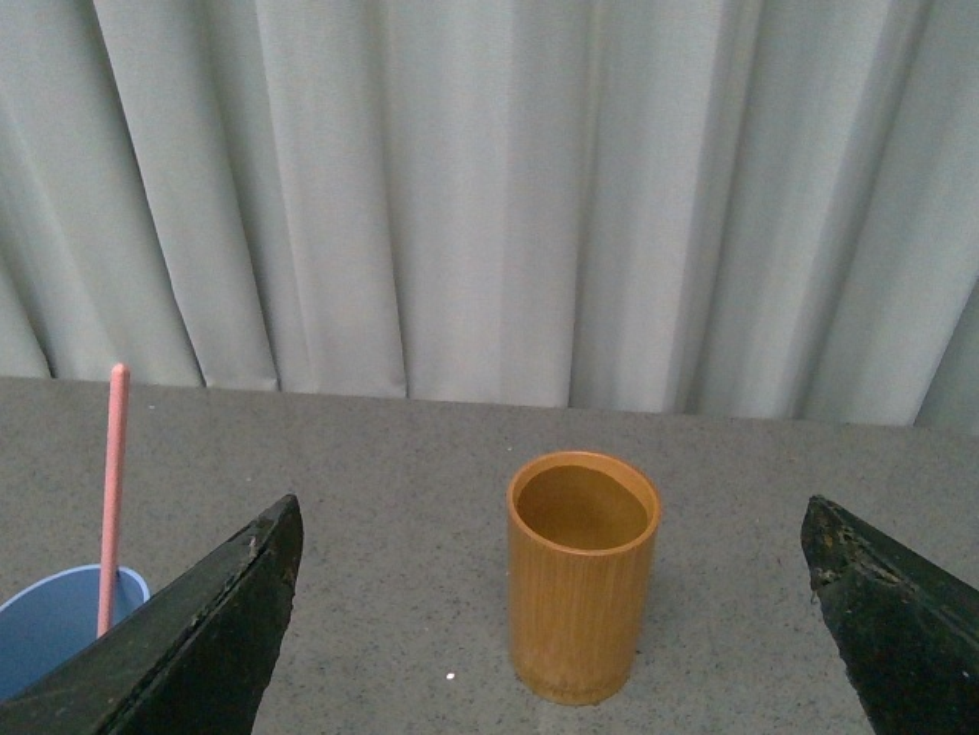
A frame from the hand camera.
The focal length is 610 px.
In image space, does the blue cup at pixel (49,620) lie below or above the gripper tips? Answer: below
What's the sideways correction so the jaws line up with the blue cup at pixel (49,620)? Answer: left: 9.1 inches
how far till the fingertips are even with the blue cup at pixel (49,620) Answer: 4.9 inches
